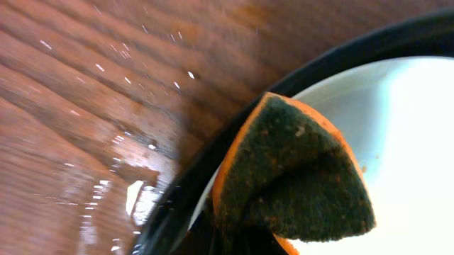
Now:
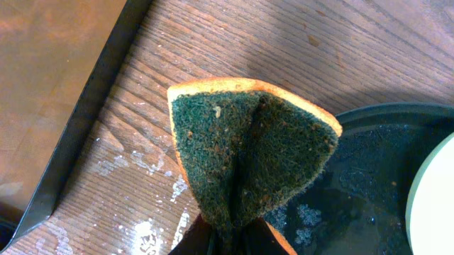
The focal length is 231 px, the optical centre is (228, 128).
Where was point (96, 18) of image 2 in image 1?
out of view
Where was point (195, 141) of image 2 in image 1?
moved
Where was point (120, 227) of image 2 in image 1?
out of view
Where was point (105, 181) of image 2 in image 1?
out of view
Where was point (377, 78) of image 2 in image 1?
out of view
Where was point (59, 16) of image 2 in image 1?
out of view
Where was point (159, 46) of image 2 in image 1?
out of view
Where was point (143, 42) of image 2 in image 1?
out of view
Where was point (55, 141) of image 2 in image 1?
out of view
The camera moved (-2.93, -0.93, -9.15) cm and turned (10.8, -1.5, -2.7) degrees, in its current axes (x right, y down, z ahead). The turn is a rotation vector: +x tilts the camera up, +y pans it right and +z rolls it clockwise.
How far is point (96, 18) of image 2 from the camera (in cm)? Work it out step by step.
Match in image 1: out of view, so can't triangulate
Depth by eye ≈ 19.9 cm
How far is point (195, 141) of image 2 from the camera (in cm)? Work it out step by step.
Match in image 1: it moved, so can't triangulate
Depth by eye ≈ 7.1 cm
